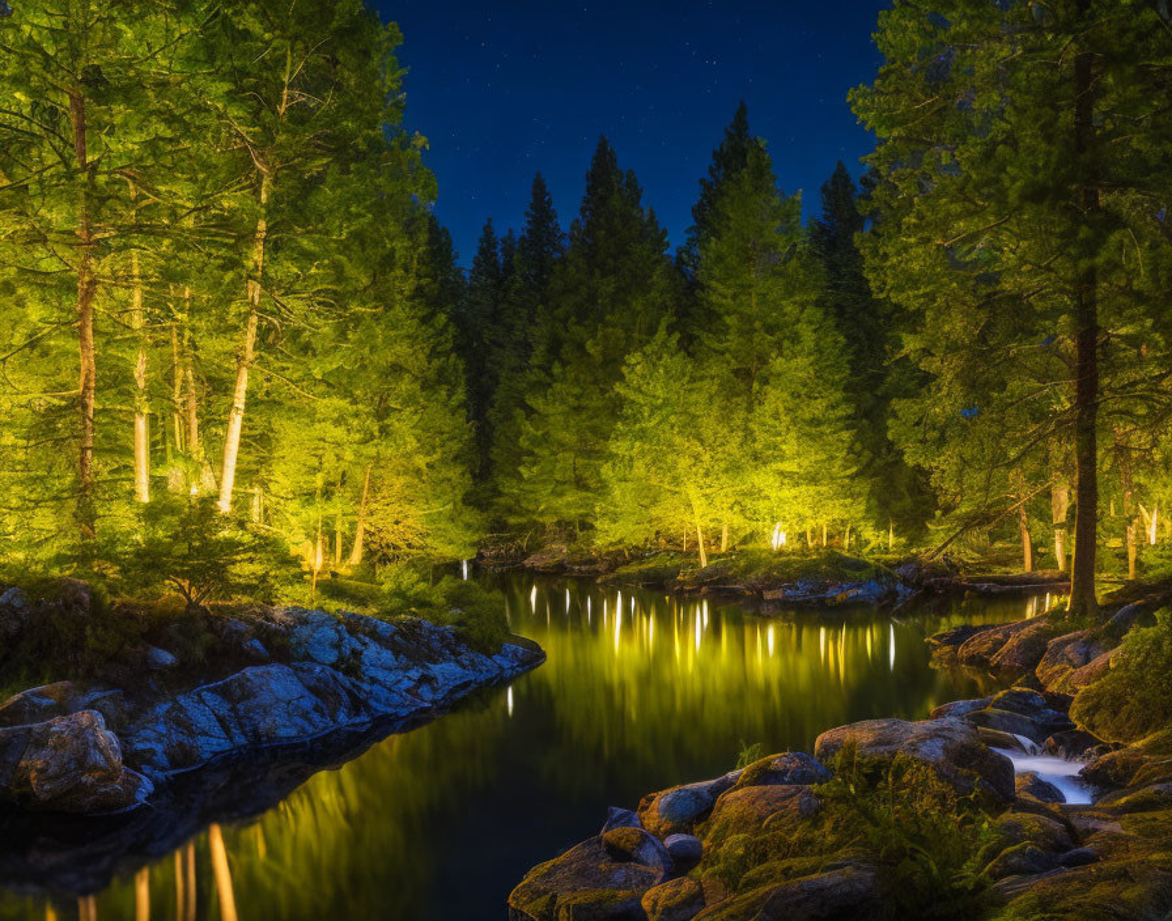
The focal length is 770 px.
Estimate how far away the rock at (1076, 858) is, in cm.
560.7
